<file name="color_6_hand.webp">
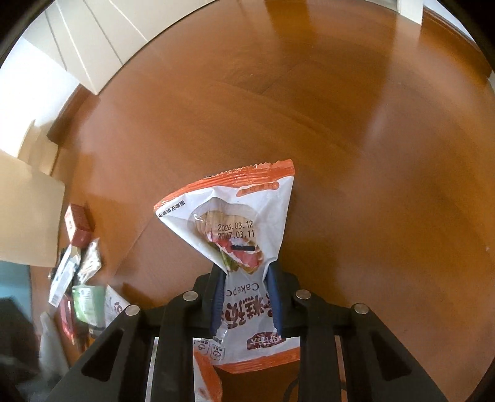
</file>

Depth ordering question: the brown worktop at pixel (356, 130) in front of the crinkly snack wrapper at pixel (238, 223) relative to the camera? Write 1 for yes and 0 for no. 0
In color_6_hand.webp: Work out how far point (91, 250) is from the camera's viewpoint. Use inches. 8.3
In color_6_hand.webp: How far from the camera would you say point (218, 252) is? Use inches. 4.0
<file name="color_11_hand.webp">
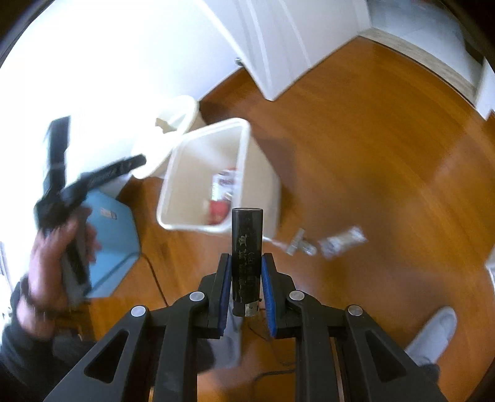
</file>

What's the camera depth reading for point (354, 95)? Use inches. 20.0
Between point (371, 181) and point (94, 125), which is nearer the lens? point (371, 181)
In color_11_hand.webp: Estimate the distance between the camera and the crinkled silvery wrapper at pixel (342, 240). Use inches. 16.8
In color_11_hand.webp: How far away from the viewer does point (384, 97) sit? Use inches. 17.8
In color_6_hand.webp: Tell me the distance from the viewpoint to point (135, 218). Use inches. 7.7
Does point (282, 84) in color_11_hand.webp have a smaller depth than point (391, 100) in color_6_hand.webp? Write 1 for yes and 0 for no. 0
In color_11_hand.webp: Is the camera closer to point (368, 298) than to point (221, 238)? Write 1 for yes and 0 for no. 1
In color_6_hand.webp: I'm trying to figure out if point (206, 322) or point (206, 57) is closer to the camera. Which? point (206, 322)
